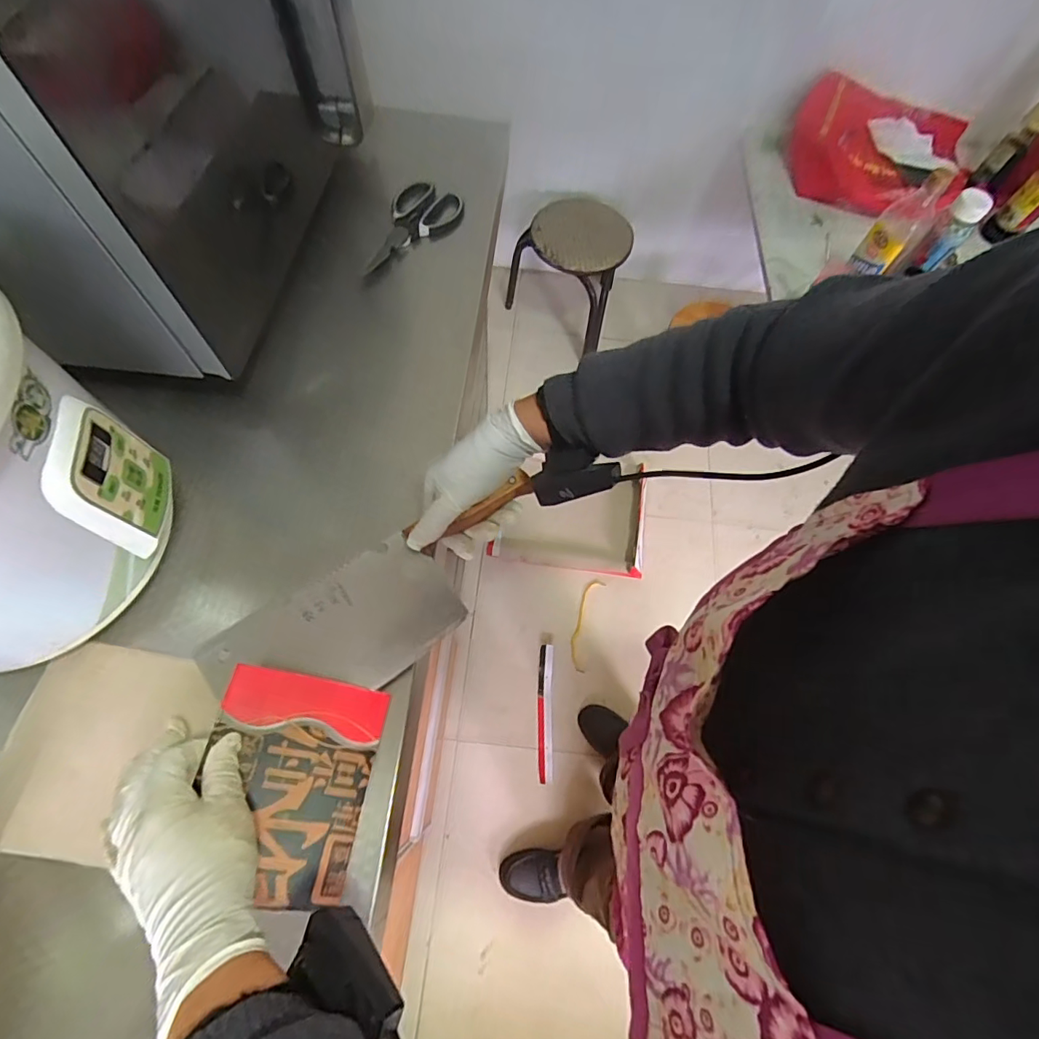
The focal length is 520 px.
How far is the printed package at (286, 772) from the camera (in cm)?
37.7
